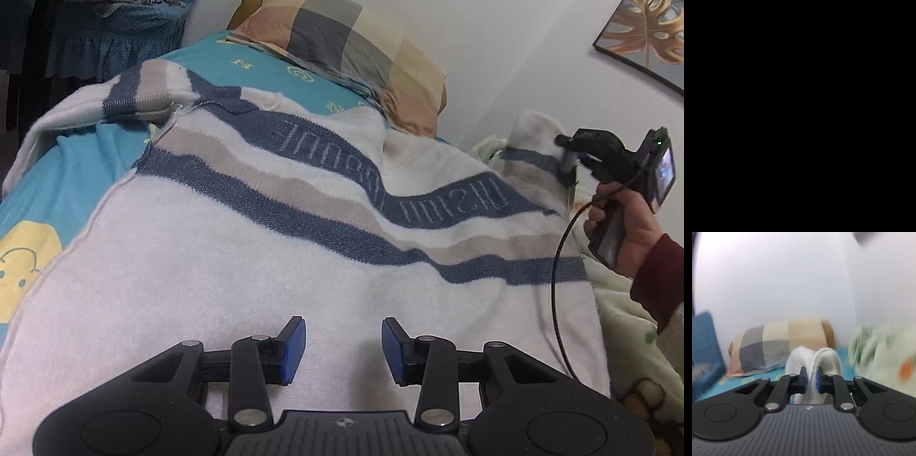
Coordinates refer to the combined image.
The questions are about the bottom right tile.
For this image, determine the depth of the spot at pixel 794,319. Report lengths in inches. Format: JSON -> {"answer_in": 33.4}
How far from the camera would you say the spot at pixel 834,240 is in inches? Format: JSON -> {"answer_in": 30.3}
between the spot at pixel 874,289 and the spot at pixel 857,431 which is further from camera
Format: JSON -> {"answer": "spot at pixel 874,289"}
Taking depth into account, what's the distance between the spot at pixel 857,431 and the spot at pixel 710,302 in inches? Format: JSON -> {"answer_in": 53.7}
How far back from the lens is the spot at pixel 710,302 in inches? Format: JSON -> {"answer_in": 37.2}
Find the depth of the spot at pixel 800,265. Report lengths in inches. Format: JSON -> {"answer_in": 33.0}
What depth does the camera see the spot at pixel 865,256 at in inches? Format: JSON -> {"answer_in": 24.1}
Not the pixel distance, the real one: how far is the spot at pixel 800,265 from the spot at pixel 874,289 in inches? Format: JSON -> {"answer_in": 22.2}
